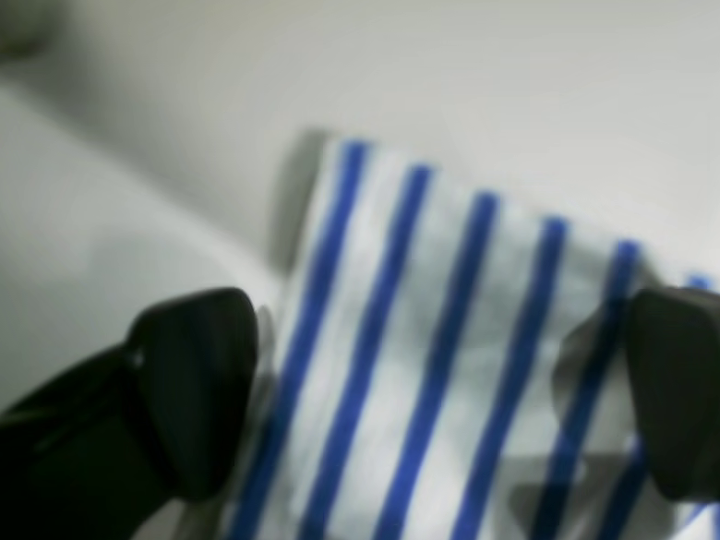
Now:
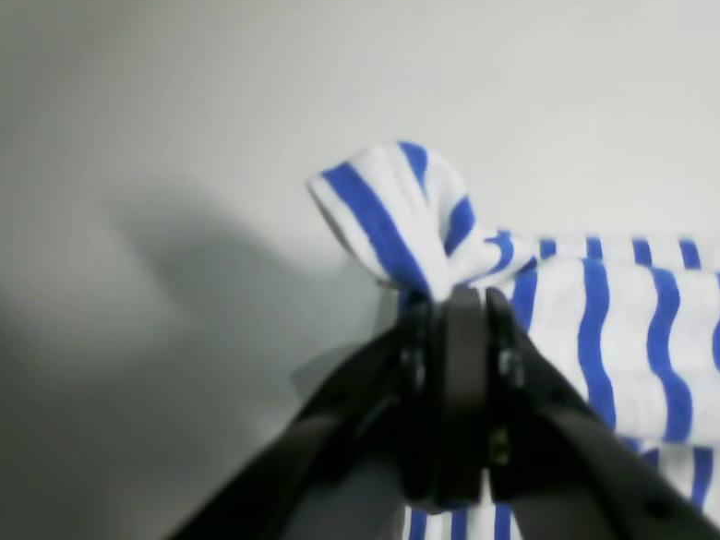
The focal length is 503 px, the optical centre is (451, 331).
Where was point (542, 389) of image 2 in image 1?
on the gripper
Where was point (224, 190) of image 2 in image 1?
out of view
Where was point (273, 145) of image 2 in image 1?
out of view
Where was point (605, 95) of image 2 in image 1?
out of view
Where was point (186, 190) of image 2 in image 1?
out of view
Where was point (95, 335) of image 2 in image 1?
out of view
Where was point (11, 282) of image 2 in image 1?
out of view
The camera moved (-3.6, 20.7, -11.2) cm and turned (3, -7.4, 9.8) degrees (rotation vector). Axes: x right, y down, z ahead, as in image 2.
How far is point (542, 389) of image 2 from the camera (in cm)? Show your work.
Match in image 1: it moves with the camera, so can't triangulate
Depth ≈ 8.6 cm
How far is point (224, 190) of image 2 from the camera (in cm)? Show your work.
Match in image 1: out of view, so can't triangulate
Depth ≈ 23.2 cm
